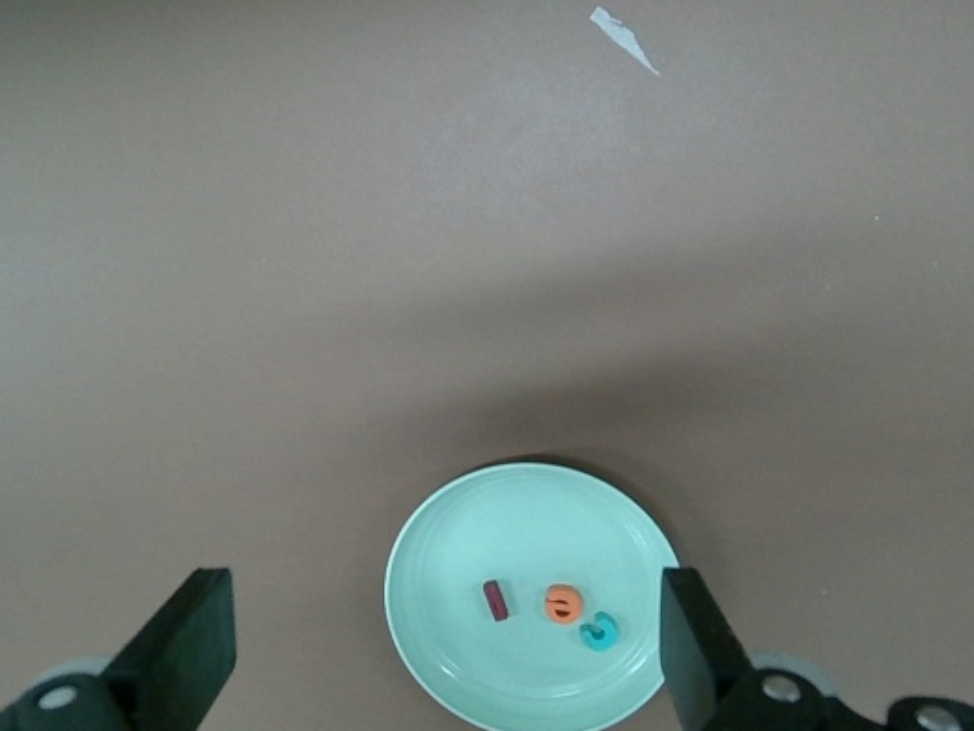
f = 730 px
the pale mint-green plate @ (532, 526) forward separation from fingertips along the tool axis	31.1 centimeters
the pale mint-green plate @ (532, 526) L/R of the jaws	right
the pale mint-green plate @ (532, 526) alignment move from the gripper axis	3.5 centimeters right, 11.0 centimeters down
